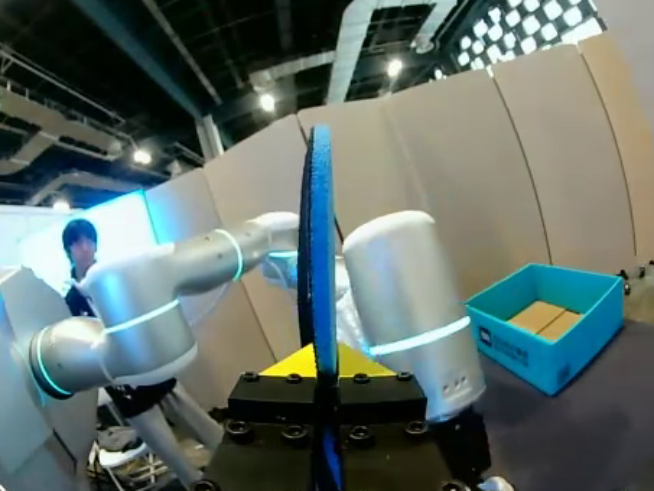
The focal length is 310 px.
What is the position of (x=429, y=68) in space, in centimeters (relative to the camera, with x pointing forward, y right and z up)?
(580.3, 234.1, 401.0)

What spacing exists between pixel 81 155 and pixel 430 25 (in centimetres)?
743.7

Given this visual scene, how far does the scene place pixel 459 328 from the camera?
8.93 inches

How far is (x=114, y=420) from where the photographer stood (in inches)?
56.51

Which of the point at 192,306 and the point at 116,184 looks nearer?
the point at 192,306

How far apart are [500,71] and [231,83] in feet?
18.268

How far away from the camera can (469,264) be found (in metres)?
1.930

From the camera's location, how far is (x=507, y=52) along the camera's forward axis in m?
4.083

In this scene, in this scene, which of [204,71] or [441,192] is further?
[204,71]

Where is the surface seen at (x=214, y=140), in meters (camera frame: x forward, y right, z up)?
(5.785, -2.362, 2.169)

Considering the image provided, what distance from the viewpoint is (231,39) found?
4315 mm

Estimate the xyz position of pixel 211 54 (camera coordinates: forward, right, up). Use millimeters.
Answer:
(4478, -2134, 3478)

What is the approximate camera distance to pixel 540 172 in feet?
5.495

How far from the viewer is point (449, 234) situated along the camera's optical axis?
1928 mm

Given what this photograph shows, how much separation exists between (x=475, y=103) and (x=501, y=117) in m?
0.209

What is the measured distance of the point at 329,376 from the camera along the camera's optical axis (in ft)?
0.298

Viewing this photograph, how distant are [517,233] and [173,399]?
7.645 feet

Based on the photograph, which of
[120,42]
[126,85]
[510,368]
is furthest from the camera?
[126,85]

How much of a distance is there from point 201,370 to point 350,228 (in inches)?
60.91

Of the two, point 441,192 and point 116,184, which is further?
point 116,184

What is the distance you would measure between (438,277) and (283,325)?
1915 millimetres

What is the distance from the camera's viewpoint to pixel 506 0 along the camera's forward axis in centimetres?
340.9

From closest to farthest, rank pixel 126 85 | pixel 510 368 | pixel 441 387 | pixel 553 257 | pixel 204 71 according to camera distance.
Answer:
pixel 441 387, pixel 510 368, pixel 553 257, pixel 126 85, pixel 204 71
